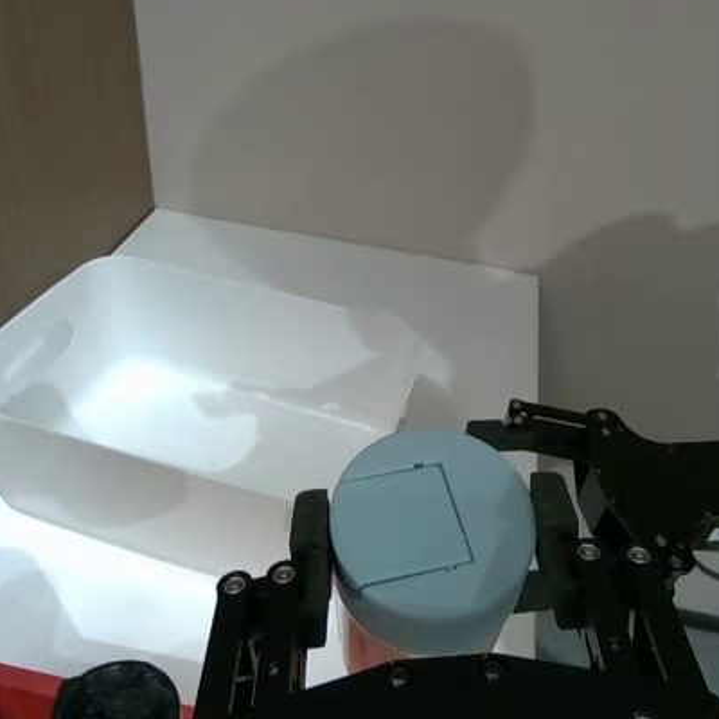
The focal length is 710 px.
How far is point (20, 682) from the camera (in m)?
0.370
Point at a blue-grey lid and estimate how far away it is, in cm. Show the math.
Position in the image: (432, 516)
Endpoints: (333, 542), (532, 542)
Apparent span = 532 - 333 = 199 px
True span ~ 4.8 cm
Distance = focal length * true span / apparent span = 710 * 4.8 / 199 = 17.1 cm
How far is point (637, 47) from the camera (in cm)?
69.7
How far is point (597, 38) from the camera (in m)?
0.699
